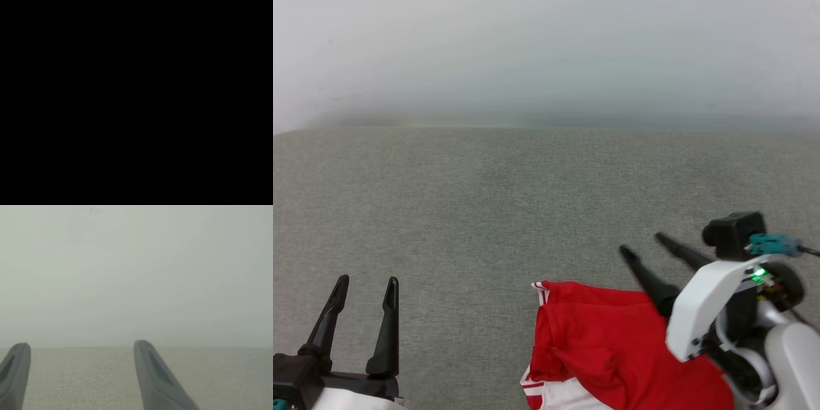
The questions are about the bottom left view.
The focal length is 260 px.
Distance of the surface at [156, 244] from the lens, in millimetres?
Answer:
661 millimetres
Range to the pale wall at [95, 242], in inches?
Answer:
24.8 inches
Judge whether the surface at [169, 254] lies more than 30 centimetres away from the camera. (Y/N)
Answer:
Y
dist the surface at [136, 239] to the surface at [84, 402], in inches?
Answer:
17.0 inches
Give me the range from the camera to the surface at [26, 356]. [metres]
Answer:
0.092 metres
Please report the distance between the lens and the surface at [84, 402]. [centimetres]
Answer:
33.0 centimetres
